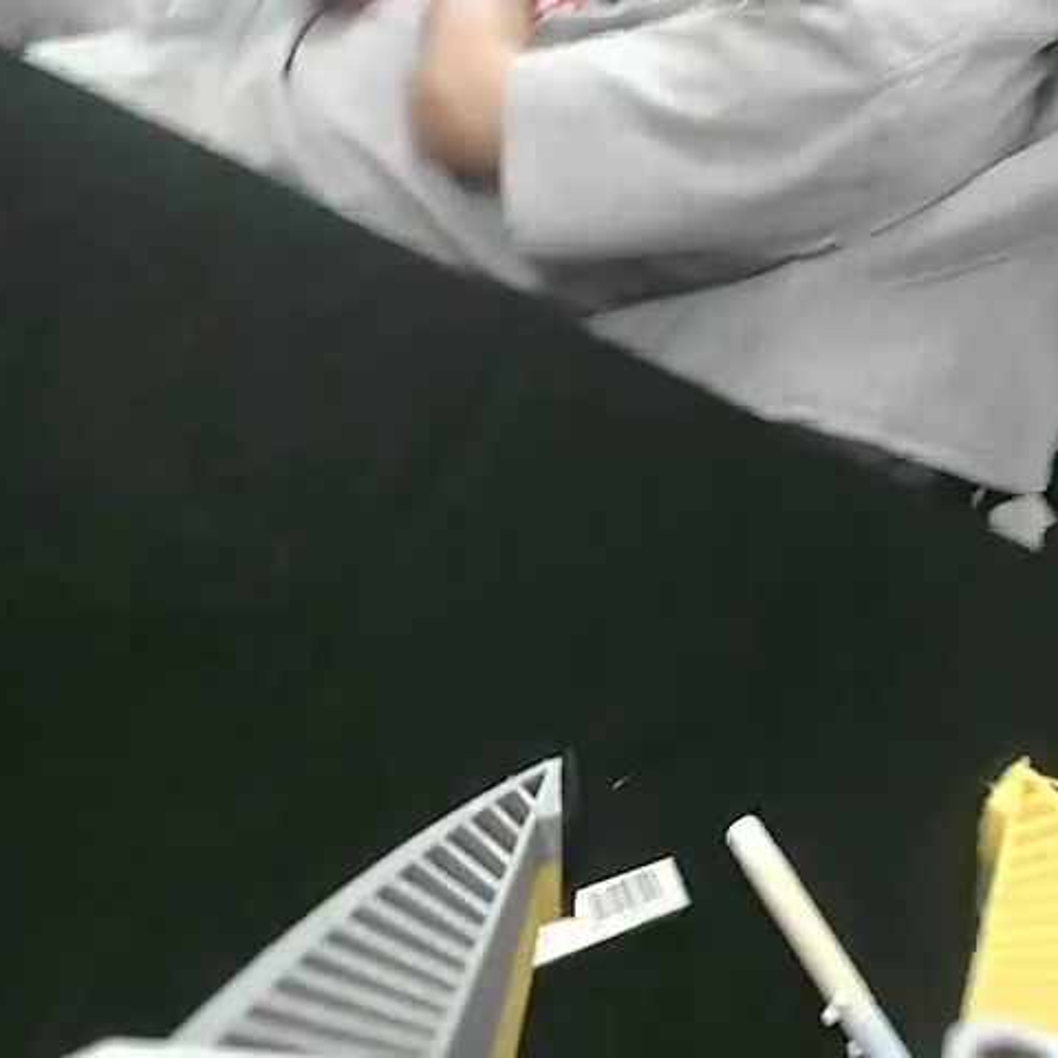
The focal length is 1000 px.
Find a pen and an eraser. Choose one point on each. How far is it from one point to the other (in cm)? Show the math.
Pen: at (805, 937), depth ≈ 33.2 cm
Eraser: at (609, 902), depth ≈ 31.8 cm
Offset in the image plane ≈ 6.7 cm
Depth offset = 33.2 - 31.8 = 1.4 cm
Total distance = √(offset in the image plane² + depth offset²) = √(6.7² + 1.4²) = 6.8 cm
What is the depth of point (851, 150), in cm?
51.9
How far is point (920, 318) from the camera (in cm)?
55.9
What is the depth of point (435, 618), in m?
0.34
